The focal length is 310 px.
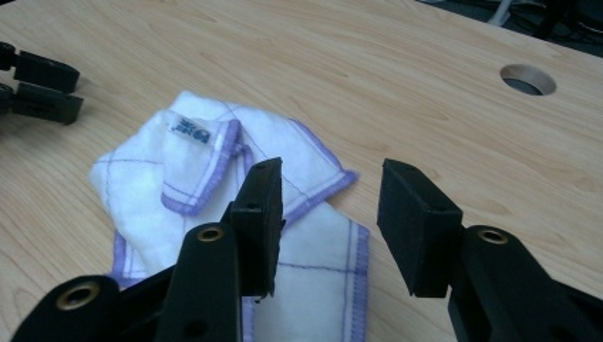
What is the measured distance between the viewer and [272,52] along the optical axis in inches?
12.56

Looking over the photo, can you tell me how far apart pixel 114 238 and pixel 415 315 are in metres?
0.182

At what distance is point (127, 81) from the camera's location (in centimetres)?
29.0

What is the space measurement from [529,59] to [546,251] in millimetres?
222

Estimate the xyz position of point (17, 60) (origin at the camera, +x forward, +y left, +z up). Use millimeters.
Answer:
(246, 226, 89)

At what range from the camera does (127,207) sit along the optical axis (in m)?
0.178

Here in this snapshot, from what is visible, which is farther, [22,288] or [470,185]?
[470,185]

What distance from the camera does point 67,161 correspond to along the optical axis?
0.231 m

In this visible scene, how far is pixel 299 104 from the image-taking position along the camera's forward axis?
0.270 meters

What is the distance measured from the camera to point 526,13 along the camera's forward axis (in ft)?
5.185

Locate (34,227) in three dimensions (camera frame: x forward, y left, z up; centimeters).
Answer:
(19.8, 17.2, -3.6)

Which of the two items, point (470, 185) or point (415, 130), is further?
point (415, 130)

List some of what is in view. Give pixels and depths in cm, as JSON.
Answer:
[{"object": "small label", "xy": [187, 128], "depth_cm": 19.0}, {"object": "cloth", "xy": [235, 177], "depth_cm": 20.0}]

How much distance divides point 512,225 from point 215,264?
0.209m

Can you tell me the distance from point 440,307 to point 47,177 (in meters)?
0.275

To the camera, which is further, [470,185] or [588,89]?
[588,89]

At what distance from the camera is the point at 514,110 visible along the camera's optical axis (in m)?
0.267

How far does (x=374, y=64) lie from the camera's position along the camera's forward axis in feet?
1.004
